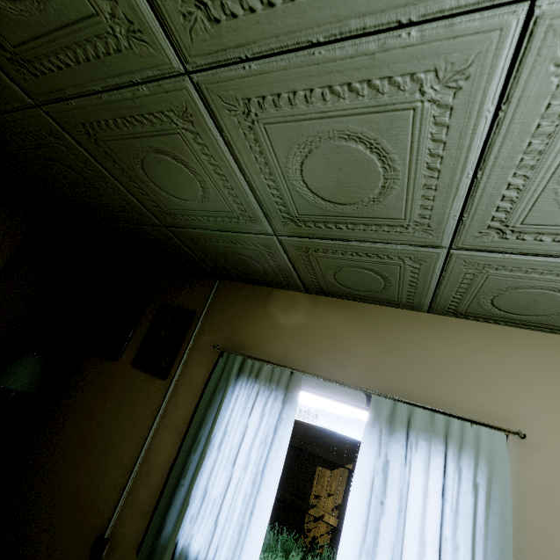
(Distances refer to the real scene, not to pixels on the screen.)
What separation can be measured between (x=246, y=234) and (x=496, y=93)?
1461 millimetres

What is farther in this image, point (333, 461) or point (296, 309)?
point (333, 461)

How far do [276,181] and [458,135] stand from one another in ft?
2.52

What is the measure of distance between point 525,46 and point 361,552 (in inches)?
93.9

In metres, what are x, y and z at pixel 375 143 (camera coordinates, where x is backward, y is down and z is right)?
(-1.05, -0.51, 0.36)

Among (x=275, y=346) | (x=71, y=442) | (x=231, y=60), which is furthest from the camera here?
(x=71, y=442)

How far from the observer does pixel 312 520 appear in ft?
18.5

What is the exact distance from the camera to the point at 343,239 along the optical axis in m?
1.67

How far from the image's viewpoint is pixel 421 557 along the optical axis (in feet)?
5.10

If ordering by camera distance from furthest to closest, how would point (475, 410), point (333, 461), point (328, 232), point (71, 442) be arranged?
1. point (333, 461)
2. point (71, 442)
3. point (475, 410)
4. point (328, 232)

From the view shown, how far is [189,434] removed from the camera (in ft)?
7.53

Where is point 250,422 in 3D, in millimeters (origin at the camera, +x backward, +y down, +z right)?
(-2198, 1113, -234)

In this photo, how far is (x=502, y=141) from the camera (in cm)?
91

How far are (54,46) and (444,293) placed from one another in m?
2.33

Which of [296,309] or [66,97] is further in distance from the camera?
[296,309]

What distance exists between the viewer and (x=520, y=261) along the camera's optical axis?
137cm

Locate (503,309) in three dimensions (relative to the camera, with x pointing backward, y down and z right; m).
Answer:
(-1.81, 0.19, 1.44)

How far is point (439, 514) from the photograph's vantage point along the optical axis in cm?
163

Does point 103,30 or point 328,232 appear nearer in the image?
point 103,30

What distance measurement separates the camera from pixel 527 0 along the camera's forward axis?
64cm

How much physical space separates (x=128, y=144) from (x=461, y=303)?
2259 mm

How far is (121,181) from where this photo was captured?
6.08 feet

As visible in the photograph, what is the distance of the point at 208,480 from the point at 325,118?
2438 mm
